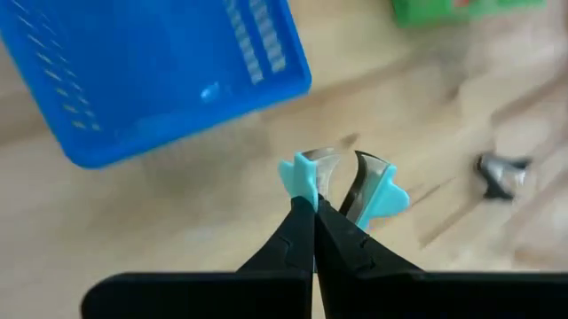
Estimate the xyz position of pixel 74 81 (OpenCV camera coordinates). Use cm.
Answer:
(-12.6, -4.9, 17.0)

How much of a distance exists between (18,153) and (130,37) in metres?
0.098

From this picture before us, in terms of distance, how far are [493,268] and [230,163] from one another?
384mm

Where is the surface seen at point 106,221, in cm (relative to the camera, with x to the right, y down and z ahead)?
(-12.1, 3.9, 19.2)

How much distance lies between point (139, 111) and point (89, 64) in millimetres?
39

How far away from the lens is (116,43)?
0.183 metres

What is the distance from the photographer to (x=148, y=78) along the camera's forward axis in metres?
0.193

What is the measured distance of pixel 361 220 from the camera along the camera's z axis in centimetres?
14.0

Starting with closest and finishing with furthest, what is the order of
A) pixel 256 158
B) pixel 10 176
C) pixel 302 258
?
1. pixel 302 258
2. pixel 10 176
3. pixel 256 158

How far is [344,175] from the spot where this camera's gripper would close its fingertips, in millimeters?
173

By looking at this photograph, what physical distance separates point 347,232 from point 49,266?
0.194 m

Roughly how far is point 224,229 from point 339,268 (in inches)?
7.08

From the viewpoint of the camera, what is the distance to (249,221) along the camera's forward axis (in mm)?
244

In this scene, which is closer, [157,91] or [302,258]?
[302,258]

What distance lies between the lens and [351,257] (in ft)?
0.211

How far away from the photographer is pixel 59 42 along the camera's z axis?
0.547 feet

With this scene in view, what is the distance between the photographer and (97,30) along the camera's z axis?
17.8 centimetres

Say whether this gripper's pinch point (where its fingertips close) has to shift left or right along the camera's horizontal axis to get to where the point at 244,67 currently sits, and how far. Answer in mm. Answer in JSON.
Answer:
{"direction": "left", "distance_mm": 42}

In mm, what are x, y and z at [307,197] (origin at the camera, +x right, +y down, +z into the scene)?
(8, 13, 111)

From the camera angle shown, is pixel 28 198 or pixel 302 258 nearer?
pixel 302 258

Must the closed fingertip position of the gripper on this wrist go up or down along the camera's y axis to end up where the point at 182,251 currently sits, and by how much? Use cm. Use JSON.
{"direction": "down", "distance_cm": 4.8}

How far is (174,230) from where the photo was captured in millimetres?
214

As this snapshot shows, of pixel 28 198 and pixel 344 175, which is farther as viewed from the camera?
pixel 344 175

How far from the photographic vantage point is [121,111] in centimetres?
18.5

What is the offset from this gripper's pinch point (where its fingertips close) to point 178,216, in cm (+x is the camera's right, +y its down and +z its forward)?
(-9.1, 2.2, 10.7)

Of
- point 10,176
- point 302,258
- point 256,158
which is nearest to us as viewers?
point 302,258

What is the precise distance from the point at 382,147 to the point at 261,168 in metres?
0.131
